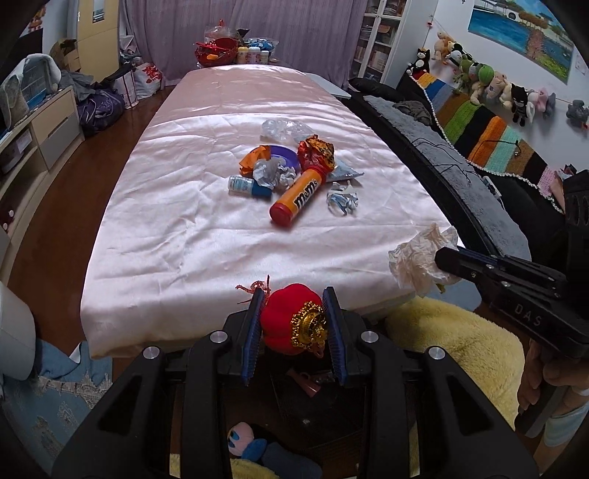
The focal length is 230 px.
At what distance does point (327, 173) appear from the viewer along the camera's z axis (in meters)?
0.314

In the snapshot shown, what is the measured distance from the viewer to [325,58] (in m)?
1.857

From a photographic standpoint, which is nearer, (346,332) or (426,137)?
(346,332)

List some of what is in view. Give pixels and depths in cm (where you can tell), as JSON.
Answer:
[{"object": "yellow fluffy cushion", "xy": [460, 343], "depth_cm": 33.6}, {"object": "small blue-capped bottle", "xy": [249, 185], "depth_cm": 27.5}, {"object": "pink satin-covered bench", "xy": [191, 228], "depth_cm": 23.7}, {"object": "purple lid", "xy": [282, 155]}, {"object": "crumpled orange-and-red wrapper", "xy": [317, 153], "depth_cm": 30.0}, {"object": "little red lantern ornament", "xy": [285, 319], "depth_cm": 9.7}]

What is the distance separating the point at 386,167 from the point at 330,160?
158 millimetres

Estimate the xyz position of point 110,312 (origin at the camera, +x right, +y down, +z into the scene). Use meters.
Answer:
(-0.178, 0.073, 0.155)

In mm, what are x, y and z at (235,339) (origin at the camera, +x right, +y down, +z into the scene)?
(-23, 39, 78)

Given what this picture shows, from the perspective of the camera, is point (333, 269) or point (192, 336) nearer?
point (192, 336)

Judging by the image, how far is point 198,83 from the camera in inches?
23.27

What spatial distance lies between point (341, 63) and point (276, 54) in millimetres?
712

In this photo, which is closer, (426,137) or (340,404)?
(340,404)

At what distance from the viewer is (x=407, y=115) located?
1297 mm

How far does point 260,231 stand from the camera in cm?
25.1

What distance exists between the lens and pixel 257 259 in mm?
227

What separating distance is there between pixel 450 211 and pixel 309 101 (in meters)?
0.786

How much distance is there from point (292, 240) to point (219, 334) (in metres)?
0.178

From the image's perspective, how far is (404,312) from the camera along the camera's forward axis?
0.499 meters

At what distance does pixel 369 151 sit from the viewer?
416mm
